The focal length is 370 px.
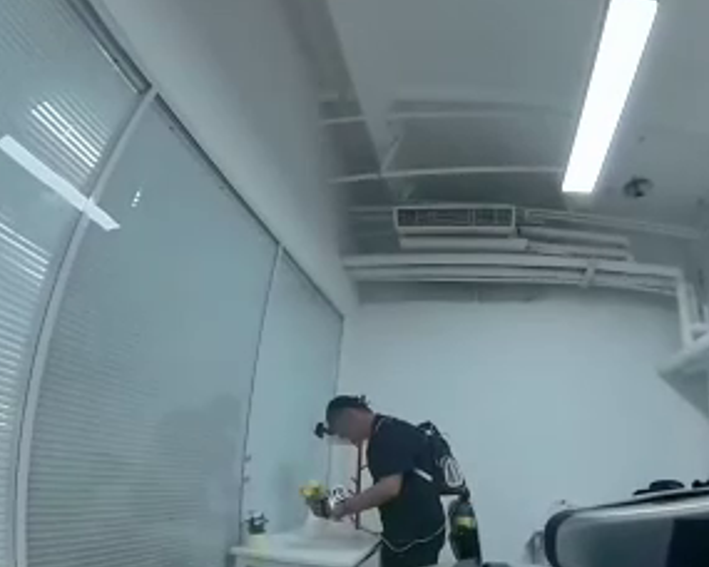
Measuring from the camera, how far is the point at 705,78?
5.498ft

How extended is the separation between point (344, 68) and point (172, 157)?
1576 mm

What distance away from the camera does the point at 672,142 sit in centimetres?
213.4

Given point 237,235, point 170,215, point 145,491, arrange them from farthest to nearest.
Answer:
point 237,235, point 170,215, point 145,491

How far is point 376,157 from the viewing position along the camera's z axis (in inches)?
127.23

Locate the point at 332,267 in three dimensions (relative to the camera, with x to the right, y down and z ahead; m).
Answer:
(-0.178, -0.130, 3.125)

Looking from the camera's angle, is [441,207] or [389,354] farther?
[389,354]

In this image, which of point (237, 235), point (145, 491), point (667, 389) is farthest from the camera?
point (667, 389)

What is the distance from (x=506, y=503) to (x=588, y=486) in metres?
0.716

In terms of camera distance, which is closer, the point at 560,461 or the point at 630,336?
the point at 560,461

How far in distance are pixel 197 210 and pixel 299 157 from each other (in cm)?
106.8

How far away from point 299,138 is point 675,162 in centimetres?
276.2

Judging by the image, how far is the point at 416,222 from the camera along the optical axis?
9.617ft

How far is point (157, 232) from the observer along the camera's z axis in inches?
60.18

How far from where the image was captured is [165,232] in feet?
5.144

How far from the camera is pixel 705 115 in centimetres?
185.6

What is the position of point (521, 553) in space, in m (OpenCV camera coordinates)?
(1.201, 2.101, 2.213)

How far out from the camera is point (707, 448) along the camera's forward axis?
6.705 feet

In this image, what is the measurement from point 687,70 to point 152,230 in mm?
2991

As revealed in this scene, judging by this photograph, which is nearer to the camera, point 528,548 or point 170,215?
point 170,215

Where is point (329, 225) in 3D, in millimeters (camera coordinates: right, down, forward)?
(-197, -456, 3085)

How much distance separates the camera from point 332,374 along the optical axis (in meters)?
3.045

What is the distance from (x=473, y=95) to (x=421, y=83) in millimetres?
358
